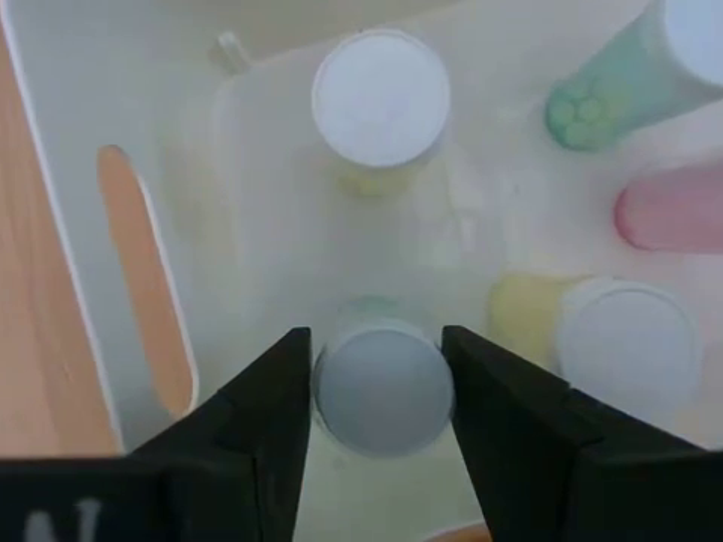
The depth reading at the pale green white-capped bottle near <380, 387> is 9 centimetres.
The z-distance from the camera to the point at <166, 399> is 16 centimetres.
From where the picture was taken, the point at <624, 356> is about 9 centimetres away.
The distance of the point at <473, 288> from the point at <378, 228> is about 4 centimetres.
